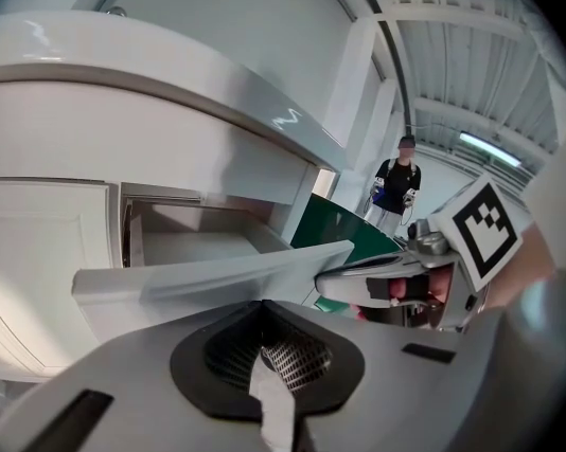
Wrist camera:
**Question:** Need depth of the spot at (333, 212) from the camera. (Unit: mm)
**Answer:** About 454 mm.

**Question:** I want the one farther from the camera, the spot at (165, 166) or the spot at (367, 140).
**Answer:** The spot at (367, 140).

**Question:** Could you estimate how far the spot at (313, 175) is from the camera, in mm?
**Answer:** About 317 mm.

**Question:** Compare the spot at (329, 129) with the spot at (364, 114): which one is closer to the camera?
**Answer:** The spot at (329, 129).

